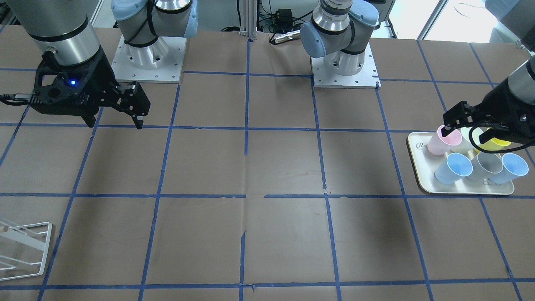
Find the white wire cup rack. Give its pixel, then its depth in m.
(23, 248), 0.744 m
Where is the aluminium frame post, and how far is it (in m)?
(248, 8), 1.090 m
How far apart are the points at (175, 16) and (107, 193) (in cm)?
56.6
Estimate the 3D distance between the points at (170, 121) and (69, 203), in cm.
37.2
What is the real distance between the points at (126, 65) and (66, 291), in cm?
74.6
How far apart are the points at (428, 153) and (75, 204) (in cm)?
107.8
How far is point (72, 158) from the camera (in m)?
0.889
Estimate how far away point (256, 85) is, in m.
1.069
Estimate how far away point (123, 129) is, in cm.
94.6
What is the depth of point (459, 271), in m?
0.772
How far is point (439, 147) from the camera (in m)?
0.905
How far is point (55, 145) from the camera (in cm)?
90.6
